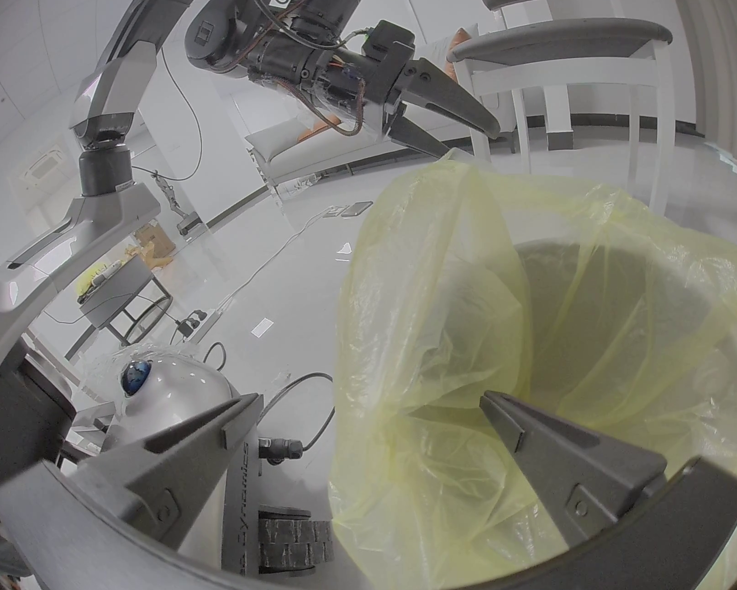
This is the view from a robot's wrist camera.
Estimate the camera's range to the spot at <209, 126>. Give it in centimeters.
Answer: Approximately 248.3 cm
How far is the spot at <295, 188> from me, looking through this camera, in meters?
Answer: Approximately 2.472 m
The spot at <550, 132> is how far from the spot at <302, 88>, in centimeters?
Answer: Approximately 134.9 cm
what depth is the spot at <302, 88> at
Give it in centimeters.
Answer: Approximately 15.0 cm
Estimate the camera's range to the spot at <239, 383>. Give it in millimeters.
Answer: Approximately 522 mm
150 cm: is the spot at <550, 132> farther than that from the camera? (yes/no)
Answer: No
